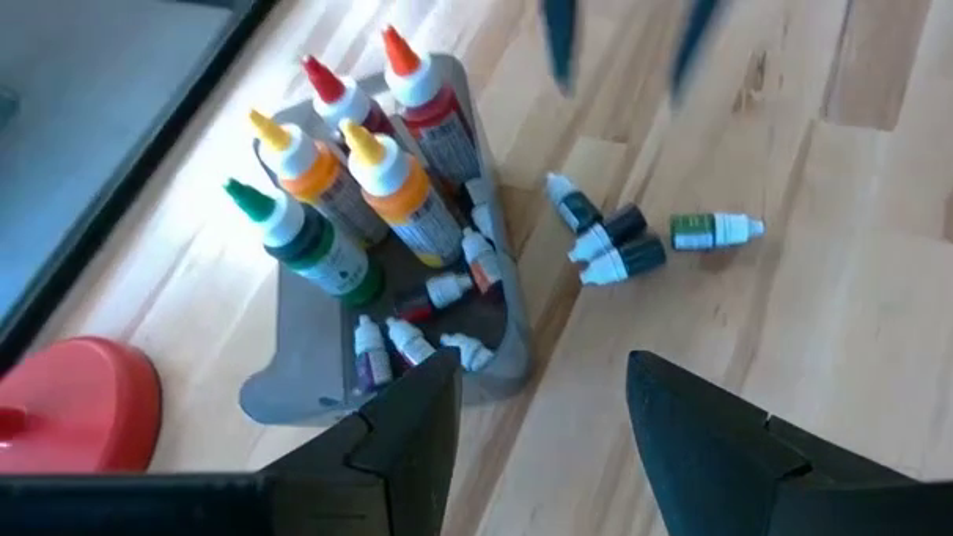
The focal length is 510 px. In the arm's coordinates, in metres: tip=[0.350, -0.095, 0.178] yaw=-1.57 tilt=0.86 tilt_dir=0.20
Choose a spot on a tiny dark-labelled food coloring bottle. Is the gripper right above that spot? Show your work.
Tiny dark-labelled food coloring bottle: pixel (623, 225)
Spot straight below the gripper: (600, 479)
Error right in the image ≈ 0.025 m
Error up in the image ≈ 0.134 m
Image right, in the arm's axes = (cos(yaw), sin(yaw)) = (cos(-1.57), sin(-1.57)) = (0.001, -1.000)
Image up, in the arm's axes = (-sin(yaw), cos(yaw)) = (1.000, 0.001)
Move = error right × image right + error up × image up = 0.025 × (0.001, -1.000) + 0.134 × (1.000, 0.001) = (0.134, -0.025) m
New position = tip + move = (0.350, -0.095) + (0.134, -0.025) = (0.484, -0.120) m
Length of the move = √(0.134² + (-0.025)²) = 0.136 m
Lined up (within 0.02 m)? 0.136 ≥ 0.02, so no
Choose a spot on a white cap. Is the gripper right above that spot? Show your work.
White cap: pixel (414, 88)
Spot straight below the gripper: (600, 479)
Error right in the image ≈ -0.074 m
Error up in the image ≈ 0.178 m
Image right, in the arm's axes = (cos(yaw), sin(yaw)) = (cos(-1.57), sin(-1.57)) = (0.001, -1.000)
Image up, in the arm's axes = (-sin(yaw), cos(yaw)) = (1.000, 0.001)
Move = error right × image right + error up × image up = -0.074 × (0.001, -1.000) + 0.178 × (1.000, 0.001) = (0.178, 0.074) m
New position = tip + move = (0.350, -0.095) + (0.178, 0.074) = (0.528, -0.021) m
Length of the move = √(0.178² + 0.074²) = 0.193 m
Lined up (within 0.02 m)? 0.193 ≥ 0.02, so no
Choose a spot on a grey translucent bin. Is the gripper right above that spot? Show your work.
Grey translucent bin: pixel (320, 345)
Spot straight below the gripper: (600, 479)
Error right in the image ≈ -0.172 m
Error up in the image ≈ 0.086 m
Image right, in the arm's axes = (cos(yaw), sin(yaw)) = (cos(-1.57), sin(-1.57)) = (0.001, -1.000)
Image up, in the arm's axes = (-sin(yaw), cos(yaw)) = (1.000, 0.001)
Move = error right × image right + error up × image up = -0.172 × (0.001, -1.000) + 0.086 × (1.000, 0.001) = (0.086, 0.172) m
New position = tip + move = (0.350, -0.095) + (0.086, 0.172) = (0.436, 0.077) m
Length of the move = √(0.086² + 0.172²) = 0.192 m
Lined up (within 0.02 m)? 0.192 ≥ 0.02, so no
